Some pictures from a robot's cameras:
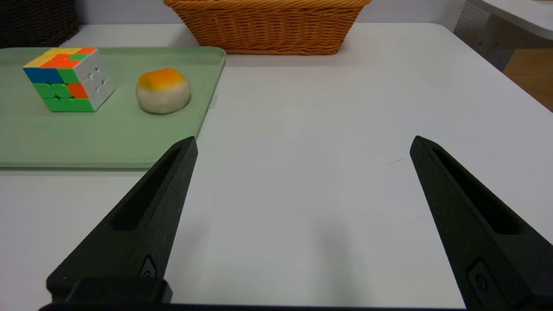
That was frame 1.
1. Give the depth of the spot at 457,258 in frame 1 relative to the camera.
Approx. 8.4 cm
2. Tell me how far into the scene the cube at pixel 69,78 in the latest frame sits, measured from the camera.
Approx. 30.1 cm
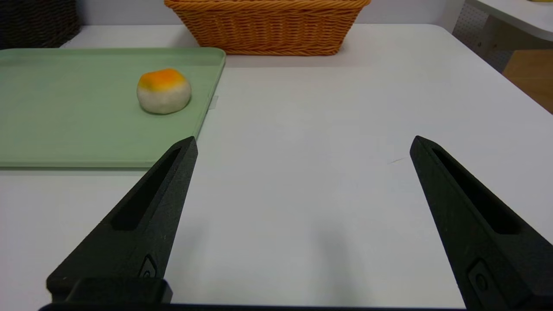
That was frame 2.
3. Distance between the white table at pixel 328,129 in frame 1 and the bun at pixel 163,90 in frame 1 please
Approx. 18.8 cm
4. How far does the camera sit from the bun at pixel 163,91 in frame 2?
Approx. 31.4 cm
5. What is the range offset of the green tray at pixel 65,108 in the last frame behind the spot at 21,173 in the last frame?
Approx. 7.9 cm
